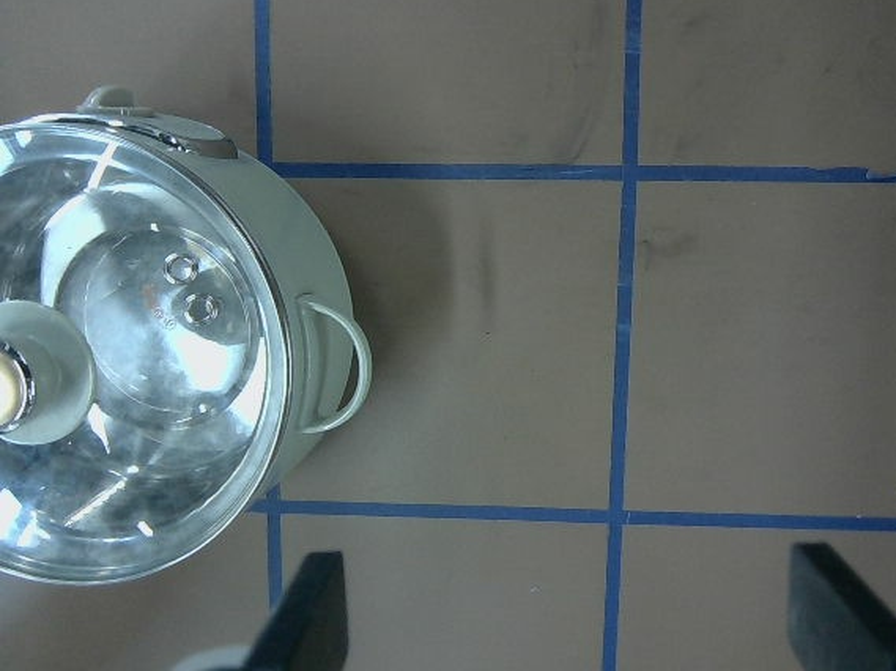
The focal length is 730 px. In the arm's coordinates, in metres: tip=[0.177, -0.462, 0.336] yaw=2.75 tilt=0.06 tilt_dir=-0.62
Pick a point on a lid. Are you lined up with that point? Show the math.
Lid: pixel (145, 339)
Going straight down, the gripper lands at: (554, 338)
Error right in the picture: about -0.251 m
Error up in the picture: about 0.011 m
Picture right, in the arm's axes = (cos(yaw), sin(yaw)) = (cos(2.75), sin(2.75)) = (-0.924, 0.382)
Picture up, in the arm's axes = (-sin(yaw), cos(yaw)) = (-0.382, -0.924)
Move = error right * picture right + error up * picture up = -0.251 * (-0.924, 0.382) + 0.011 * (-0.382, -0.924) = (0.228, -0.106) m
Target = tip + move = (0.177, -0.462) + (0.228, -0.106) = (0.405, -0.568) m
Distance to move = sqrt(0.228^2 + (-0.106)^2) = 0.251 m
Lined up (within 0.02 m)? 0.251 >= 0.02, so no
